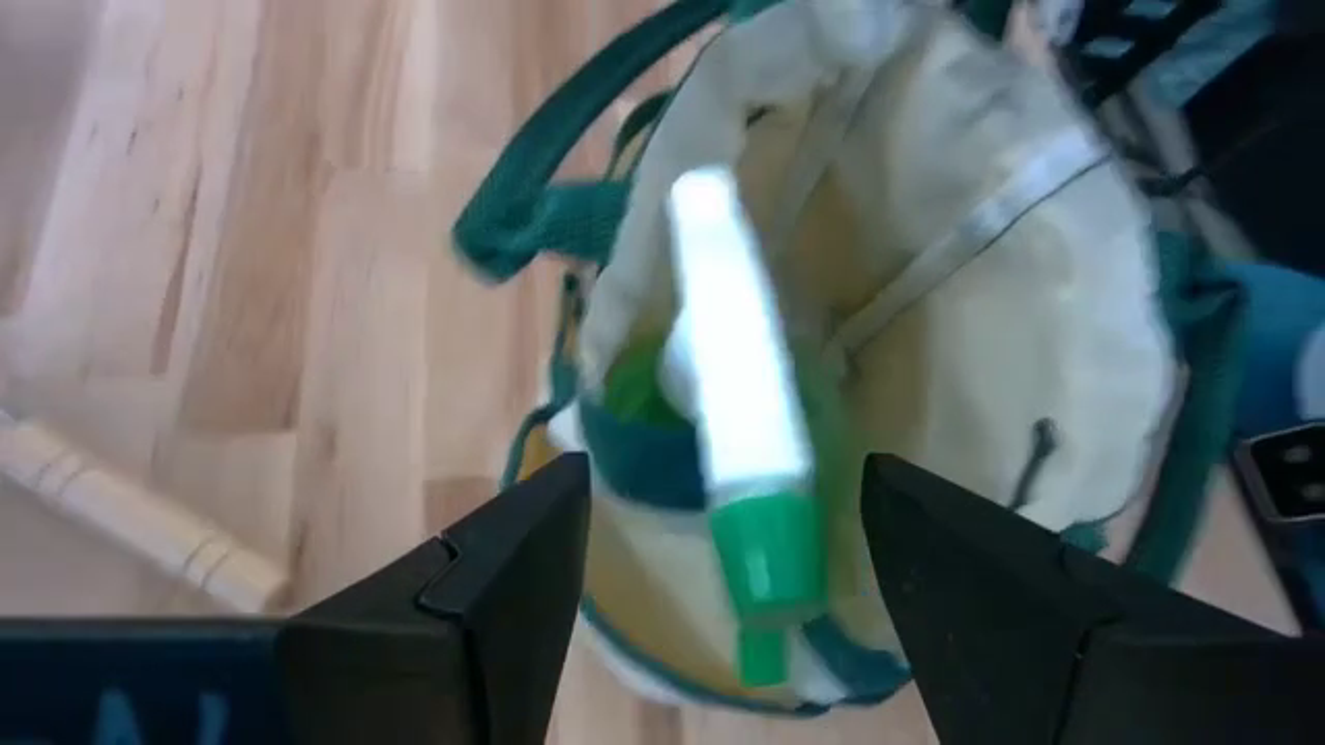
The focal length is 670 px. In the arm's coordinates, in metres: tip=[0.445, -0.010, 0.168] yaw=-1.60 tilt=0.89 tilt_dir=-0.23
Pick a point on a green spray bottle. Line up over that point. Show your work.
Green spray bottle: pixel (729, 448)
Spot straight below the gripper: (728, 496)
Gap right in the picture ≈ -0.004 m
Gap up in the picture ≈ 0.003 m
Picture right, in the arm's axes = (cos(yaw), sin(yaw)) = (cos(-1.60), sin(-1.60)) = (-0.029, -1.000)
Picture up, in the arm's axes = (-sin(yaw), cos(yaw)) = (1.000, -0.029)
Move = gap right · picture right + gap up · picture up = -0.004 · (-0.029, -1.000) + 0.003 · (1.000, -0.029) = (0.003, 0.004) m
New position = tip + move = (0.445, -0.010) + (0.003, 0.004) = (0.448, -0.006) m
Distance to move = √(0.003² + 0.004²) = 0.005 m
Lined up to begin with (within 0.02 m)? 0.005 < 0.02, so yes
